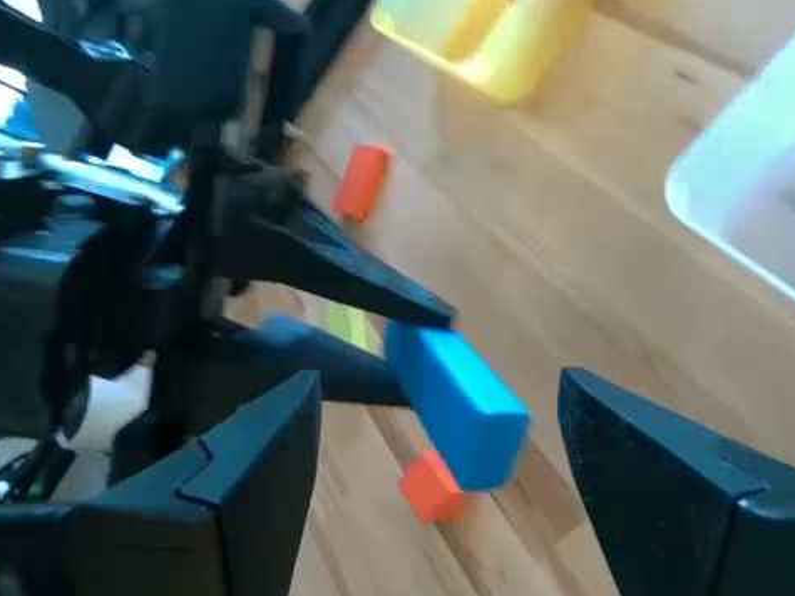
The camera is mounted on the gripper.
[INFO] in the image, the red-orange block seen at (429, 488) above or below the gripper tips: Below.
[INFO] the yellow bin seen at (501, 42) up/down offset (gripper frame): 8.7 centimeters up.
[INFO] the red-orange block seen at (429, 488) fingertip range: 23.5 centimeters.
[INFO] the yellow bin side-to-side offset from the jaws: 5.7 centimeters right.
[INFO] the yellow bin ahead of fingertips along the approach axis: 27.6 centimeters.
